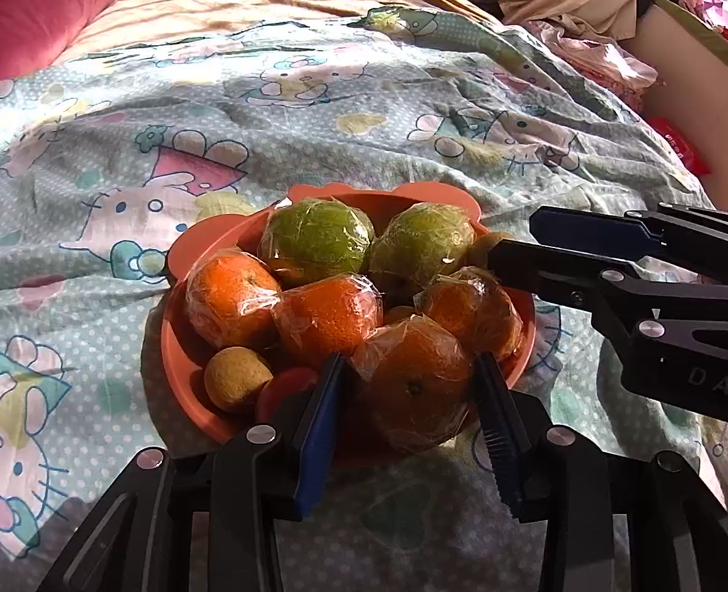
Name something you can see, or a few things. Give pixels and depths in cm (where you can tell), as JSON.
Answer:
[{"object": "orange bowl", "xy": [188, 274]}, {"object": "small tan fruit", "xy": [236, 379], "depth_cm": 13.0}, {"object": "wrapped orange", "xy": [416, 391], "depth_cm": 10.5}]

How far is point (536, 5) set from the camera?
3.273 ft

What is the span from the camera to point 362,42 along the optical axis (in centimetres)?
34.5

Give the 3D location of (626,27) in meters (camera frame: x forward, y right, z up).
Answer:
(1.035, 1.097, 1.155)

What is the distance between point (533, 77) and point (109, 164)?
0.398 metres

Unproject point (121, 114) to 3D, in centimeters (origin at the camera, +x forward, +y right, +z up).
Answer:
(21.8, -18.6, 12.9)

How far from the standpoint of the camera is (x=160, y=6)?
1.343ft

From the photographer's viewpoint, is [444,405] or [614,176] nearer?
[444,405]

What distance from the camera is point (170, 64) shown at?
0.281m

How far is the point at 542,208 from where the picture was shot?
153mm

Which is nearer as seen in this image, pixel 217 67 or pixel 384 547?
pixel 384 547

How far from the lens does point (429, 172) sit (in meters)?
0.207

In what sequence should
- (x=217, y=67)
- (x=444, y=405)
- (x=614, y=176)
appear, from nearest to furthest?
(x=444, y=405)
(x=614, y=176)
(x=217, y=67)

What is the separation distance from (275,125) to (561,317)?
0.215 meters

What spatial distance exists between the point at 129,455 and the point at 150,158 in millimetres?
164

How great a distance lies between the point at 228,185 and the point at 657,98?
1703mm

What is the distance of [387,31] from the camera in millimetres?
381

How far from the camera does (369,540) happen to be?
12.2cm
